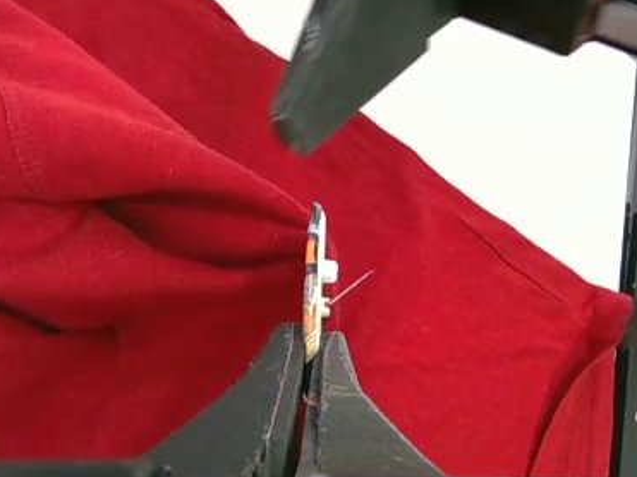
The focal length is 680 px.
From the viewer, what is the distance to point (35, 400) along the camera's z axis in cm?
25.4

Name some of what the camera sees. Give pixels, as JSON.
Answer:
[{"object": "brooch", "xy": [315, 283]}]

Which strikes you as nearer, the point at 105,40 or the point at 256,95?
the point at 105,40

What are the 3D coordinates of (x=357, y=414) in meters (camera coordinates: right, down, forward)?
(0.006, 0.025, 0.094)

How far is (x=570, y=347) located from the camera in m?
0.444

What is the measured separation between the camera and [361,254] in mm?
374

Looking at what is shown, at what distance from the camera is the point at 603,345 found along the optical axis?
451 mm

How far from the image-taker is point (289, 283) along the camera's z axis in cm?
32.1

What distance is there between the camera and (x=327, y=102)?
16.4cm

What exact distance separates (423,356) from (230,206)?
14.2cm

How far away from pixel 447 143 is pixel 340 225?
0.132 m

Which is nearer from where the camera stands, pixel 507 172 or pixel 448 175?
pixel 448 175

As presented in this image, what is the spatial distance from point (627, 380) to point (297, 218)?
29.9 centimetres

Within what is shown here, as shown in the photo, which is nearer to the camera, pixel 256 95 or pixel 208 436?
pixel 208 436

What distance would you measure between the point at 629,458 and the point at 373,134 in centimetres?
27.4

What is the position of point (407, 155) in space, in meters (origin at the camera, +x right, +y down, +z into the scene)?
(0.057, -0.053, 0.433)

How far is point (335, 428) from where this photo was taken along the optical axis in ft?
0.289

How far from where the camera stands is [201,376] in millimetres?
292
